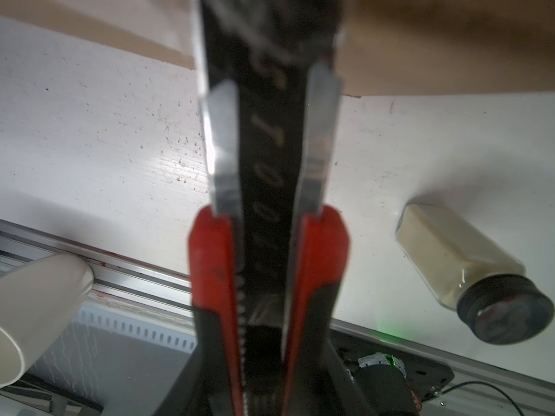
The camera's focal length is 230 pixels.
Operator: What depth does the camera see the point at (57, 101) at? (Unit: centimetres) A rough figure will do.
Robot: 19 centimetres.
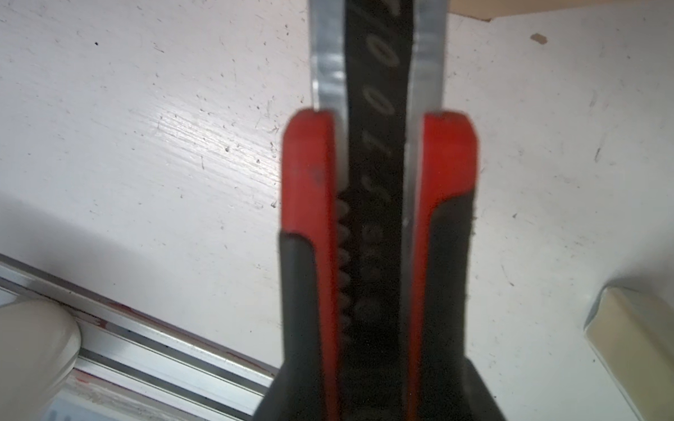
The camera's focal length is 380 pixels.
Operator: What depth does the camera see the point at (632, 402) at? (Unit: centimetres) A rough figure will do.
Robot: 20 centimetres.
